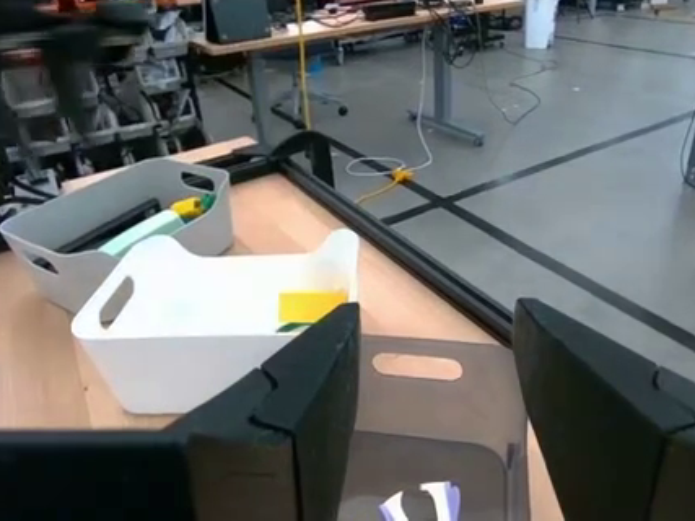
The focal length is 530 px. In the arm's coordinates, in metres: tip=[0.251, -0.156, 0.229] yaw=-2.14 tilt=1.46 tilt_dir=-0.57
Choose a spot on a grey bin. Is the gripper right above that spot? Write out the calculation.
Grey bin: pixel (423, 399)
Spot straight below the gripper: below the image
Error right in the image ≈ 0.004 m
Error up in the image ≈ 0.169 m
Image right, in the arm's axes = (cos(yaw), sin(yaw)) = (cos(-2.14), sin(-2.14)) = (-0.539, -0.842)
Image up, in the arm's axes = (-sin(yaw), cos(yaw)) = (0.842, -0.539)
Move = error right × image right + error up × image up = 0.004 × (-0.539, -0.842) + 0.169 × (0.842, -0.539) = (0.140, -0.094) m
Target = tip + move = (0.251, -0.156) + (0.140, -0.094) = (0.391, -0.250) m
Length of the move = √(0.140² + (-0.094)²) = 0.169 m
Lined up (within 0.02 m)? 0.169 ≥ 0.02, so no
